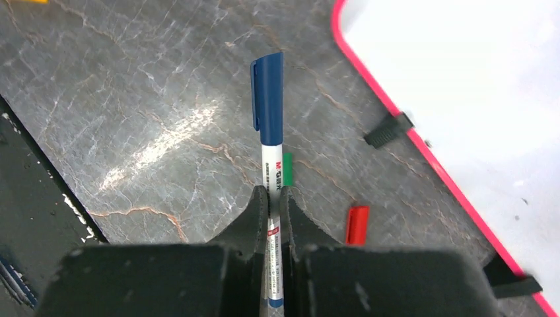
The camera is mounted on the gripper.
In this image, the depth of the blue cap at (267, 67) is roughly 12.4 cm.
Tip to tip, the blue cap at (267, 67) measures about 3.9 cm.
